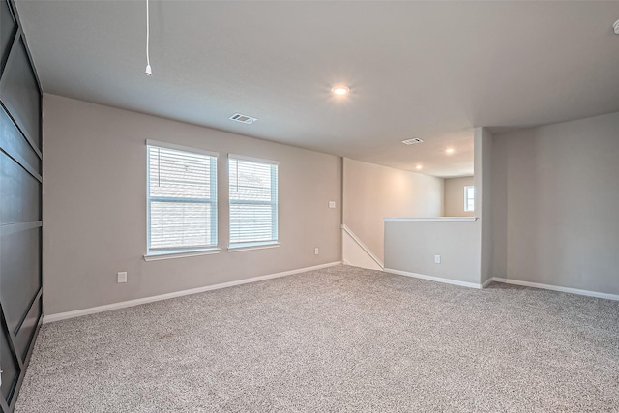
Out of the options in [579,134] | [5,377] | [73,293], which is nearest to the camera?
[5,377]

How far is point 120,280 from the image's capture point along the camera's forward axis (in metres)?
3.36

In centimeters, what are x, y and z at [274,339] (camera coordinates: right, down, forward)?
(-30, 114, 253)

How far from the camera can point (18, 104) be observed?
2.02 meters

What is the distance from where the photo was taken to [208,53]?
2232 mm

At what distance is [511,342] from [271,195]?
3611mm

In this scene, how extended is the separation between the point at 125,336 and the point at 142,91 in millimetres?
2310

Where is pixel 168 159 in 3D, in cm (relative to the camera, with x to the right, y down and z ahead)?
(-181, -61, 377)

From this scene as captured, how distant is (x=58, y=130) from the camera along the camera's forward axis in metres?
3.00

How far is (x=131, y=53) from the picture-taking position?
7.29 ft

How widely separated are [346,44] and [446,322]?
2.66 m

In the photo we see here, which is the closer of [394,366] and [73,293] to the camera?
[394,366]

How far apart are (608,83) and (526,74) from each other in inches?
36.8

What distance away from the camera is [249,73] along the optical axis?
2.53 meters

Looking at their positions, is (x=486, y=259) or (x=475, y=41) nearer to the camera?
(x=475, y=41)

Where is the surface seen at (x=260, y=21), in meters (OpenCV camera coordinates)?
(-0.31, -1.18, 1.86)

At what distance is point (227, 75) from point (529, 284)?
4848mm

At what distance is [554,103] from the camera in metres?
3.25

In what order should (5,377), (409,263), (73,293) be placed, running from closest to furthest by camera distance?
(5,377) → (73,293) → (409,263)

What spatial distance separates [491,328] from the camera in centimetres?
273

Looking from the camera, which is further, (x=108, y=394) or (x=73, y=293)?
(x=73, y=293)

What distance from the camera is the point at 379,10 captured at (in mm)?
1743

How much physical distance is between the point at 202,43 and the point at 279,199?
3.04m
